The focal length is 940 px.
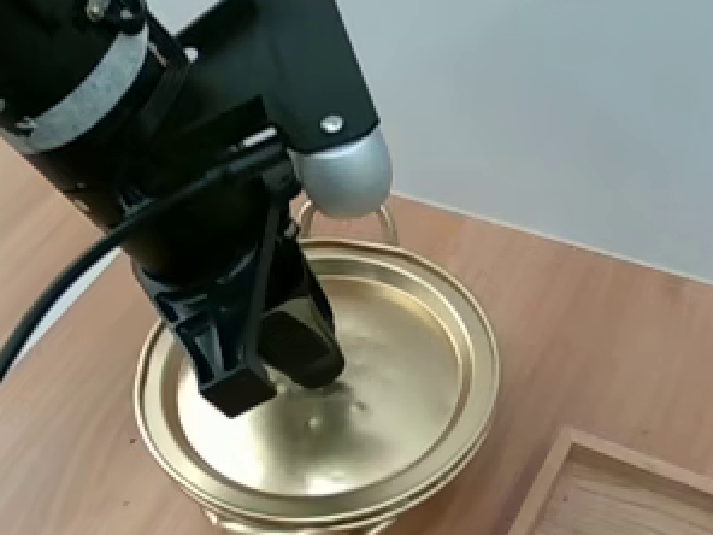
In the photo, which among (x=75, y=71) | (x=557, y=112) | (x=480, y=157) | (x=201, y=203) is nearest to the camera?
(x=75, y=71)

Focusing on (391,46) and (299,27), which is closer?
(299,27)

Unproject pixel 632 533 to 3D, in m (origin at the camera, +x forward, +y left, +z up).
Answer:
(0.425, -0.129, -0.124)

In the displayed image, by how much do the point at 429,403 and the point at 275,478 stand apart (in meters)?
0.08

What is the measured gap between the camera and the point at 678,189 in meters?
0.52

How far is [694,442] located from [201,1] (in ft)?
1.27

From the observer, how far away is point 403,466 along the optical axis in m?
0.39

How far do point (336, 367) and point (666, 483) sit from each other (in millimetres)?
167

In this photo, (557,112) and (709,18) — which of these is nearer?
(709,18)

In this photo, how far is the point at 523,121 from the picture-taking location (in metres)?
0.54

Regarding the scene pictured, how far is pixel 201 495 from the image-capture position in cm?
38.6

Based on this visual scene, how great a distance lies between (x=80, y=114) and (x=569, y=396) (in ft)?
1.01

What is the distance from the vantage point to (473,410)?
0.41m

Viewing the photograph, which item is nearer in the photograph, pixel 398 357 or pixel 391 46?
pixel 398 357

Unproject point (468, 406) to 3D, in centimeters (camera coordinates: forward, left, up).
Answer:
(41.0, -5.0, -6.2)

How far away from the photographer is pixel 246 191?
1.099 ft

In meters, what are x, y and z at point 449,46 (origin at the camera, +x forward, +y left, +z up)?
(0.528, -0.051, 0.118)

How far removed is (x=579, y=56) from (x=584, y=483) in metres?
0.21

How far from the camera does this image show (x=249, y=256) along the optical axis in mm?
343

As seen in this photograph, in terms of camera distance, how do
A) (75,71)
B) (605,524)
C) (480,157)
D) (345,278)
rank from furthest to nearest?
(480,157)
(345,278)
(605,524)
(75,71)

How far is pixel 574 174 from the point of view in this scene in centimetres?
54.4

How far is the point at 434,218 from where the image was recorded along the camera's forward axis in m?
0.61

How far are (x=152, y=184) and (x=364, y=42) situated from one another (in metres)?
0.27
